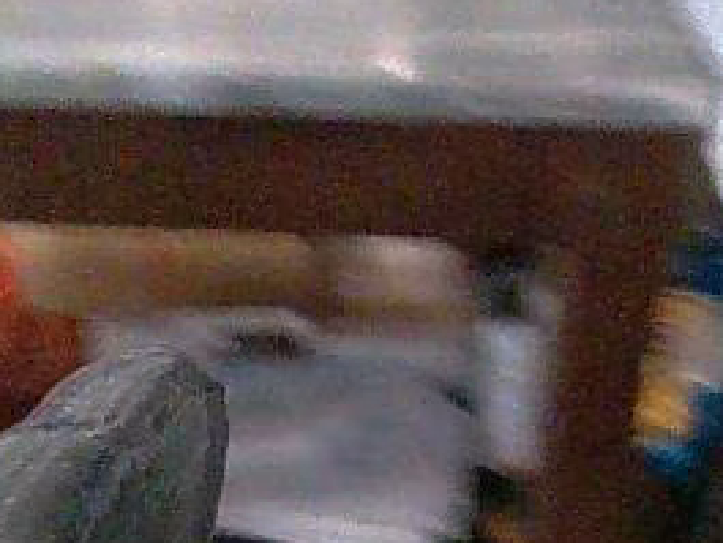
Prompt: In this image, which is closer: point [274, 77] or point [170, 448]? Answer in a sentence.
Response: Point [170, 448] is closest.

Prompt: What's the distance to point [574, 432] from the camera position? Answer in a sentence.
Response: The depth is 608 millimeters.

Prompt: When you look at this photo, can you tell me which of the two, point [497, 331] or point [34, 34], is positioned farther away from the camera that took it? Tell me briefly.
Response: Point [497, 331], by depth.

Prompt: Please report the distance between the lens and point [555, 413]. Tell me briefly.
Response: Roughly 603 millimeters from the viewpoint.

